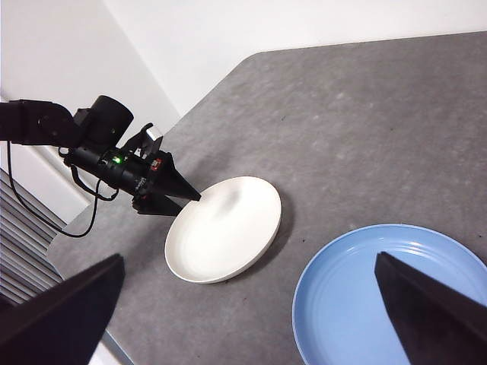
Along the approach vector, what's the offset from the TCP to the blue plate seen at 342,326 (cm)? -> 18.1 cm
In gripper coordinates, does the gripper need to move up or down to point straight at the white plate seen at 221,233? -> down
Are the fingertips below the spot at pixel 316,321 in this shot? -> no
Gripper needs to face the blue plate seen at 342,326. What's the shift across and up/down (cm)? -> right by 9.8 cm / down by 20.5 cm
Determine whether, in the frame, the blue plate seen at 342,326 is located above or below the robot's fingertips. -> below
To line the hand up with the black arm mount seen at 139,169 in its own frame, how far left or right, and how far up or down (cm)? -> left by 15.6 cm / down by 8.8 cm
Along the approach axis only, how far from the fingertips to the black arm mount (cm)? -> 35.6 cm
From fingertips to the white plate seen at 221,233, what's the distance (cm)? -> 43.1 cm
